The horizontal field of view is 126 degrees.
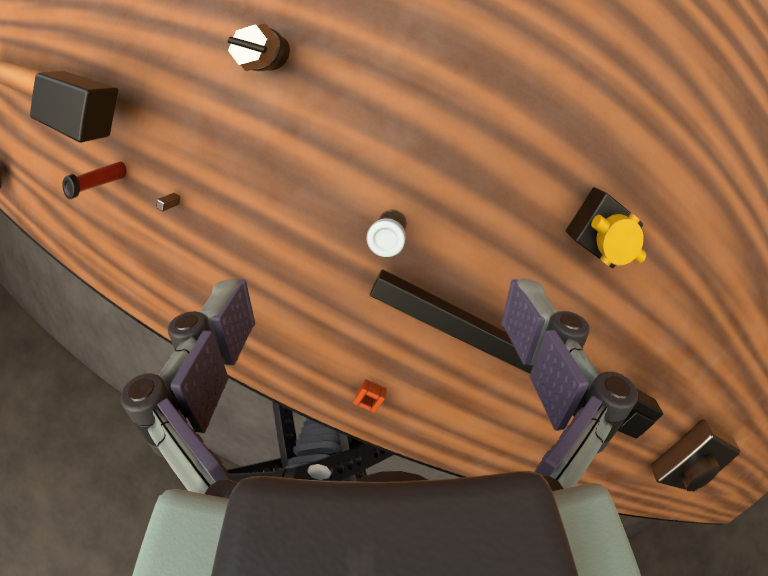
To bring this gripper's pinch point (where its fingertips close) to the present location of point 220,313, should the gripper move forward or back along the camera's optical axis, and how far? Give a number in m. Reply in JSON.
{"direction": "back", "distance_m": 0.029}

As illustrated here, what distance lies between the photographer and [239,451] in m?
2.007

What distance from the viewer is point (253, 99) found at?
27.7 cm

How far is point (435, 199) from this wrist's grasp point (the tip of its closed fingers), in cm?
18.7

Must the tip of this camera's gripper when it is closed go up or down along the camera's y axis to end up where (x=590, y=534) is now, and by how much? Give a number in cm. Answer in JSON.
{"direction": "down", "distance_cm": 3.2}

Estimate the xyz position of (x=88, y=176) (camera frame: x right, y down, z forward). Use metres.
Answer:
(-0.321, -0.121, 0.269)

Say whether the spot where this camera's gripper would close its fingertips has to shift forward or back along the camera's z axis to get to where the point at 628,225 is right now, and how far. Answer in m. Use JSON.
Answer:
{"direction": "forward", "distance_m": 0.088}

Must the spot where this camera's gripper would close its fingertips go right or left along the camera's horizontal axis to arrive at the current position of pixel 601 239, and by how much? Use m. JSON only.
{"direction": "right", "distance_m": 0.178}

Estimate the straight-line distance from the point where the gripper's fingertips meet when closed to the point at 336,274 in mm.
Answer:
215

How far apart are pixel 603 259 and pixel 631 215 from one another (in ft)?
0.146

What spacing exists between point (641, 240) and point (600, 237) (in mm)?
38

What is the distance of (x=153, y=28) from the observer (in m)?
0.243

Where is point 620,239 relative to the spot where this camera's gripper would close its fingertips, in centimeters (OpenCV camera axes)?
(19.3, -4.4, 9.5)

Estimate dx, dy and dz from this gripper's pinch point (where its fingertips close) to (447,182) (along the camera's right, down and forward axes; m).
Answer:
(0.057, -0.097, 0.152)

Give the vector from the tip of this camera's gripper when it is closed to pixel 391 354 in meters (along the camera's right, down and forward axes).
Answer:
(0.010, 0.069, 0.245)

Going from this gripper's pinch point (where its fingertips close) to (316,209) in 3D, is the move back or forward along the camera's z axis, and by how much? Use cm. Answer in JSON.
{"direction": "forward", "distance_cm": 18.0}

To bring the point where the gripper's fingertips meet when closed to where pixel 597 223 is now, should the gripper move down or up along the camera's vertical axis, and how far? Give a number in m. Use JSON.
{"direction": "up", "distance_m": 0.056}

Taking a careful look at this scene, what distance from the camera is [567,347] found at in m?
0.098

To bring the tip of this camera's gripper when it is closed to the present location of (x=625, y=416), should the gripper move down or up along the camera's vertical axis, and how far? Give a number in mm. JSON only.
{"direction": "down", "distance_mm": 31}

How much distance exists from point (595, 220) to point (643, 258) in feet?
0.193
